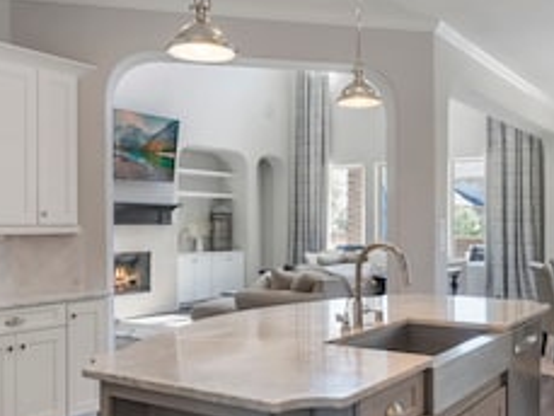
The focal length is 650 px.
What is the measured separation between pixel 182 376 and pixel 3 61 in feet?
9.30

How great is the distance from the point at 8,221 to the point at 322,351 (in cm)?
253

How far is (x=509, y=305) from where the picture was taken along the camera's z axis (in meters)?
3.35

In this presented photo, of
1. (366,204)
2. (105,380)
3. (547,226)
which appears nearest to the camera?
(105,380)

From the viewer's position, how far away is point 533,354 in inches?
127

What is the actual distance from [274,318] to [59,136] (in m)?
2.09

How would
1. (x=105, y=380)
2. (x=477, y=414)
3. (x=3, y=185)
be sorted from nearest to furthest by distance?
1. (x=105, y=380)
2. (x=477, y=414)
3. (x=3, y=185)

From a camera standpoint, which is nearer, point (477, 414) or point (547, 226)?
point (477, 414)

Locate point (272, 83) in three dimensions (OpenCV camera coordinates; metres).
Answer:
(0.00, -2.11, 11.11)

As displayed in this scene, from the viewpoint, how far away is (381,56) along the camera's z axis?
4865 mm

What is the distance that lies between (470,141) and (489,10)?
5.43 metres

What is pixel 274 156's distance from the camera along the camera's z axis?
36.8ft

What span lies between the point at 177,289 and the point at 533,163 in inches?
218

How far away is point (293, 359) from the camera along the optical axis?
2207 millimetres

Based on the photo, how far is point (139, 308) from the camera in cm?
925

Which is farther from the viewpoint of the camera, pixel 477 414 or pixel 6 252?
pixel 6 252

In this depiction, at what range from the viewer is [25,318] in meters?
4.04

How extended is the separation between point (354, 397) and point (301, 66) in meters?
3.50

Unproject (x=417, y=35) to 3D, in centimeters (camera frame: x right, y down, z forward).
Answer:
(110, -132, 487)

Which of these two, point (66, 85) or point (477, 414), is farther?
point (66, 85)

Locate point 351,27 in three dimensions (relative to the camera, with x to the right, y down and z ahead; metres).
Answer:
(0.59, -1.35, 4.86)

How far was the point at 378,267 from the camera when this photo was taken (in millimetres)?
8168

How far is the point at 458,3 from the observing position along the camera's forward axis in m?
4.49
